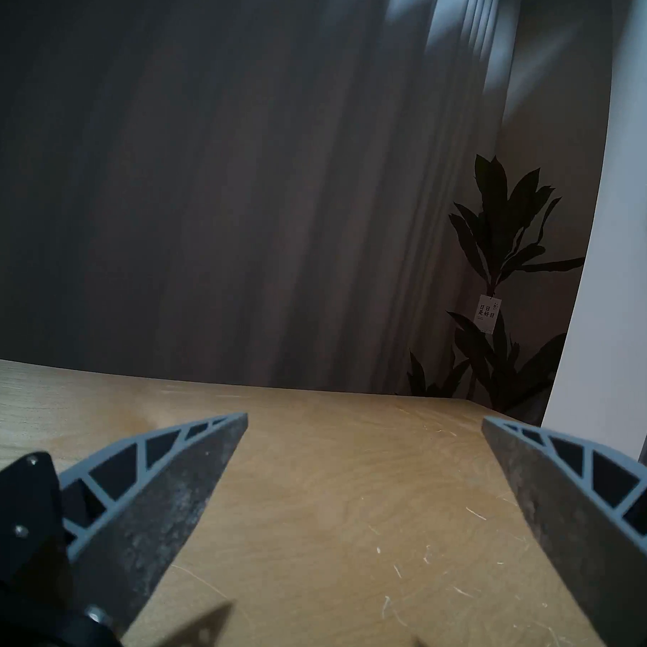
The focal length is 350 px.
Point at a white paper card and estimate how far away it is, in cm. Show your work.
Position in the image: (488, 310)
Endpoints: (482, 331), (491, 296)
Size in pixels = √((491 - 482)² + (331 - 296)²) = 36 px
Real size ≈ 12.6 cm
Distance = focal length · real size / size in pixels = 350 · 12.6 / 36 = 122.5 cm
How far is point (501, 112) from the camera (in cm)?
158.6
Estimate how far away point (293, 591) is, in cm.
15.7
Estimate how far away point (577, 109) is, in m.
1.39
